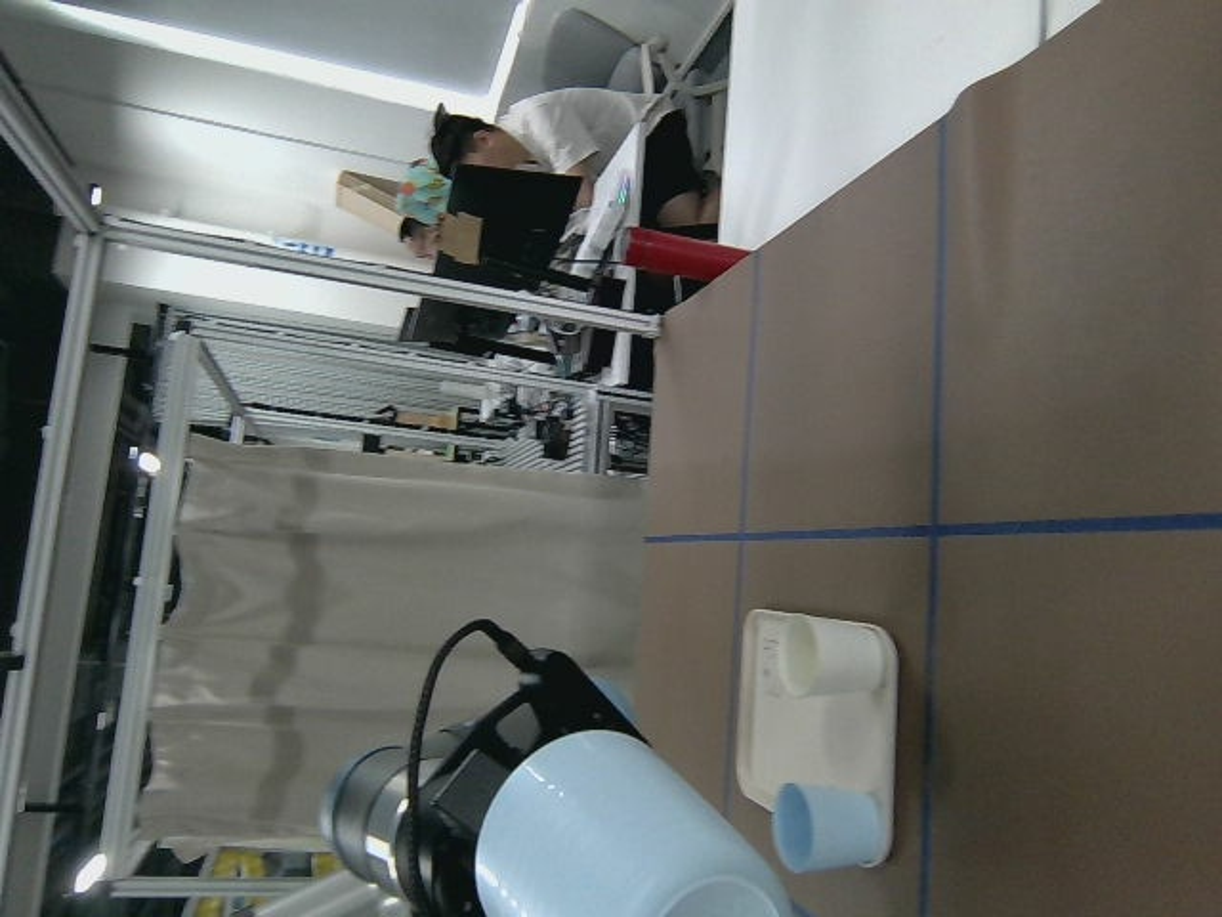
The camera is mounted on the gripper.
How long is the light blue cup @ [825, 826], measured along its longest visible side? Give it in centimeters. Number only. 9.7
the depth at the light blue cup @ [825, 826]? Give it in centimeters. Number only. 76.8
